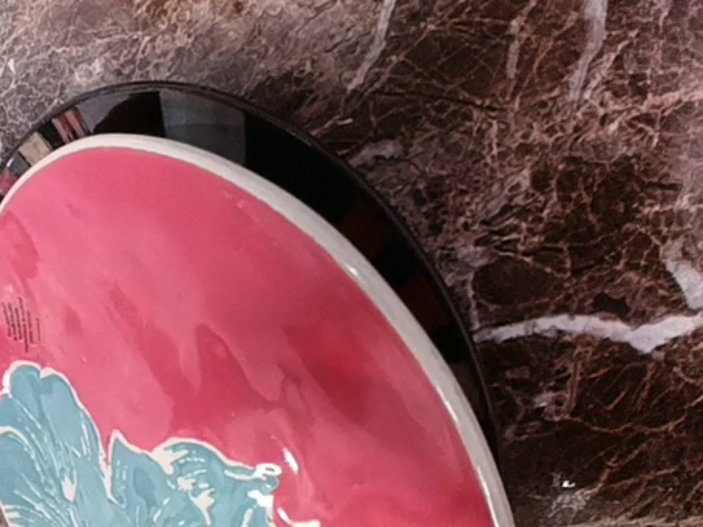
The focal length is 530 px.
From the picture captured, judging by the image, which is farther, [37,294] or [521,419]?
[37,294]

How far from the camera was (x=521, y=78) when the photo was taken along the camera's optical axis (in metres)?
0.118

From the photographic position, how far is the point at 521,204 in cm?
12.1

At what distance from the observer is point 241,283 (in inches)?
4.25

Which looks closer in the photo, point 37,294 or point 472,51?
point 472,51

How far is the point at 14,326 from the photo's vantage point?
0.161 m

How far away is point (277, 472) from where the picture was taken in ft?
0.398

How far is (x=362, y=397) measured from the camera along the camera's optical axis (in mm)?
98

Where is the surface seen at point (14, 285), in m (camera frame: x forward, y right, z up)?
(0.154, -0.114, -0.006)

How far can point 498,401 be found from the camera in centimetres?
12.7

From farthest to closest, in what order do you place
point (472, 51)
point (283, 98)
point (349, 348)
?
1. point (283, 98)
2. point (472, 51)
3. point (349, 348)

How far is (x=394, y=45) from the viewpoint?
0.128 m

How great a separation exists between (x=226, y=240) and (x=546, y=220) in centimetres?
7.3

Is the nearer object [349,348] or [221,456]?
[349,348]

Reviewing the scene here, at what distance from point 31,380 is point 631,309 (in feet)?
0.631

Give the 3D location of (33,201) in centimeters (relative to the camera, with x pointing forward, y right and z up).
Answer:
(13.4, -9.2, 2.0)

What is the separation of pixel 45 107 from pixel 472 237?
6.76 inches

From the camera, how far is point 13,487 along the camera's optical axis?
175 mm

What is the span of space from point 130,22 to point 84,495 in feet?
0.564

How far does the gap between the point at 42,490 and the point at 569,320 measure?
0.198 metres

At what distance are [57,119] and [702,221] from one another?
17.7 cm

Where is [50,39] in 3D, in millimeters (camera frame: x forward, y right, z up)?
(179, -120, 95)

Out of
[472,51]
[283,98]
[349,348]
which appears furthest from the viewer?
[283,98]
